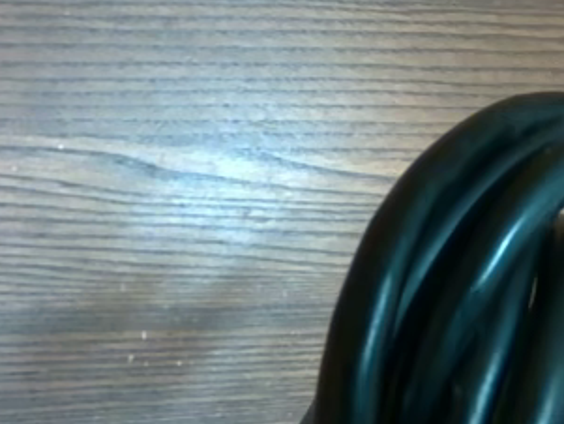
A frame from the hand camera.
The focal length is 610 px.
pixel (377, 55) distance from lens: 31.8cm
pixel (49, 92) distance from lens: 28.1cm
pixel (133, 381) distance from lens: 27.8cm
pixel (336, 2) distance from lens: 31.5cm
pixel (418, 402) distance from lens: 6.9cm
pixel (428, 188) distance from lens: 7.5cm
